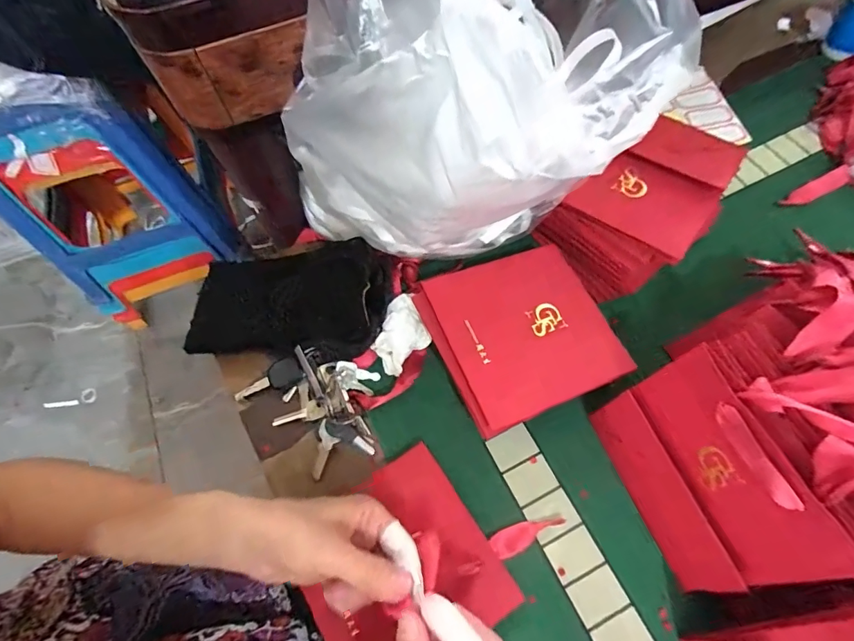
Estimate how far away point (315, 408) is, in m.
0.40
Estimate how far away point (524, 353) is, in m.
0.37
